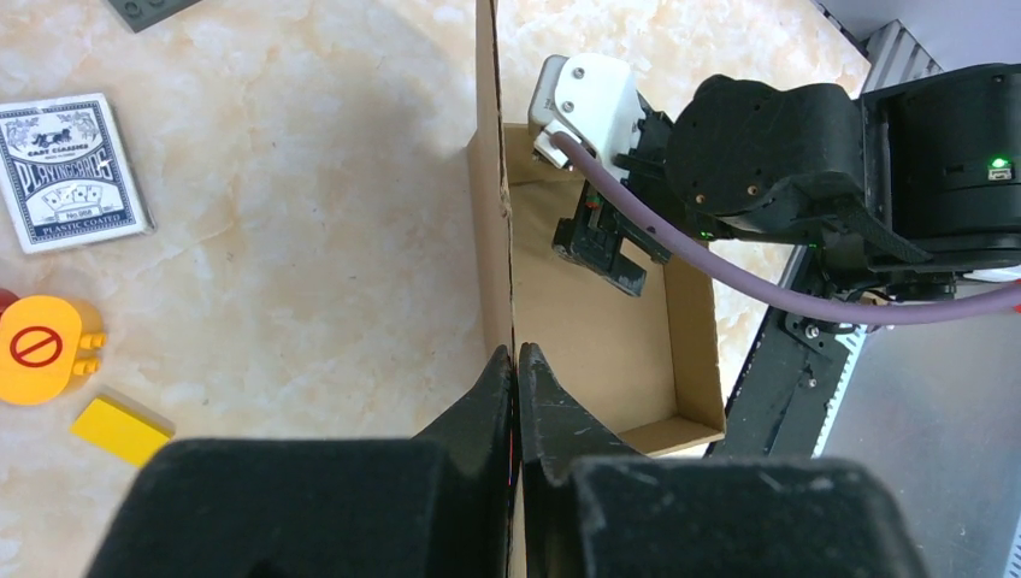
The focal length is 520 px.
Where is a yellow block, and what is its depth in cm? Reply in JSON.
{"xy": [111, 426], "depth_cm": 32.4}
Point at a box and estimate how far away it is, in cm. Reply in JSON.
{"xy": [629, 348], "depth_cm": 47.1}
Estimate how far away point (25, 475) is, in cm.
31.9
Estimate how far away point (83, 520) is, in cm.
32.7
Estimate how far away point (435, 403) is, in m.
0.409
